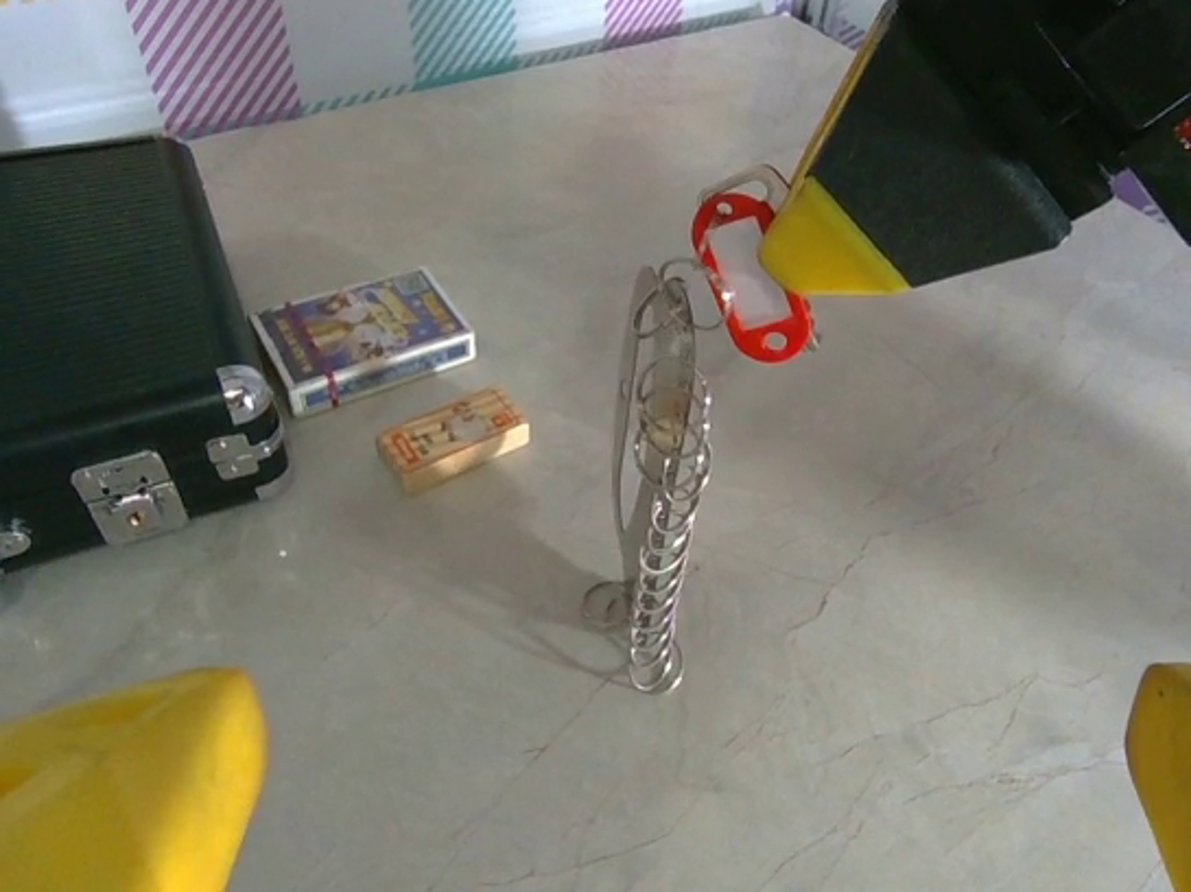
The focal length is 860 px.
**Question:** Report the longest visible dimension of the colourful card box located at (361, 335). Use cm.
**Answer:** Roughly 8.5 cm.

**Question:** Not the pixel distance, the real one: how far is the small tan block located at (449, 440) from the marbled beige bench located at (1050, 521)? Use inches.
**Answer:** Around 11.0 in.

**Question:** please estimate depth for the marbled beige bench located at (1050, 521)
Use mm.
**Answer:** Estimated at 405 mm.

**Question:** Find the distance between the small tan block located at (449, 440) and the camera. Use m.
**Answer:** About 0.371 m.

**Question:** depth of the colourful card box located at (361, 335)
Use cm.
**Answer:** Depth: 40.3 cm.

